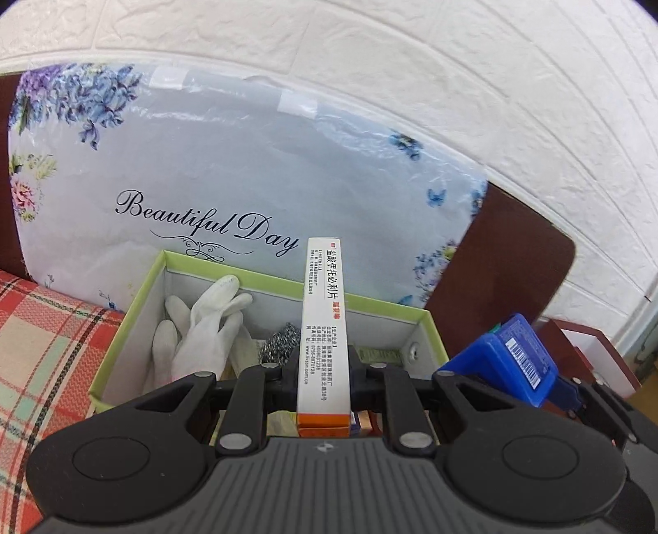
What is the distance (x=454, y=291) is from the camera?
322 mm

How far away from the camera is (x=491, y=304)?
1.116ft

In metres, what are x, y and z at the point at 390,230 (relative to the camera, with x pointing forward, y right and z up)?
(0.270, 0.060, 0.043)

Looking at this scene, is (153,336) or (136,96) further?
(153,336)

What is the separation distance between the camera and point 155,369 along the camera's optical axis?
24.2cm

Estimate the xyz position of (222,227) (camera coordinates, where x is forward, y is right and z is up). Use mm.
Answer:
(251, -88, 44)

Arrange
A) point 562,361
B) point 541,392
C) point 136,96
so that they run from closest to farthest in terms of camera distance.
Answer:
1. point 541,392
2. point 136,96
3. point 562,361

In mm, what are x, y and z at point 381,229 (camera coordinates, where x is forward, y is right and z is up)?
(269, 52, 43)

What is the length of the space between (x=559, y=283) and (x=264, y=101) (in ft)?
1.403

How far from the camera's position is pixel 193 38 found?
6.90 inches

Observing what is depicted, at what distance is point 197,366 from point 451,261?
0.855ft

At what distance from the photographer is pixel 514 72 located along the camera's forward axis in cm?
20.5

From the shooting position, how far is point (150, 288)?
22.4cm

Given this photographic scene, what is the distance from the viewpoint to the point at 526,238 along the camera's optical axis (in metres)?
0.291

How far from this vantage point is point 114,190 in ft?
0.710

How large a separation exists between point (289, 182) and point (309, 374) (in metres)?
0.176

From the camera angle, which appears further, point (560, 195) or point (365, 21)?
point (560, 195)

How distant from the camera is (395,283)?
0.999ft

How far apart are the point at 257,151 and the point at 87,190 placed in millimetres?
167

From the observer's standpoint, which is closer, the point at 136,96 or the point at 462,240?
the point at 136,96

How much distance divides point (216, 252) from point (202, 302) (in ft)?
0.156

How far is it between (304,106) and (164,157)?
0.391 ft

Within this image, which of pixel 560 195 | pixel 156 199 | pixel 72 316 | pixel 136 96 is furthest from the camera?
pixel 560 195
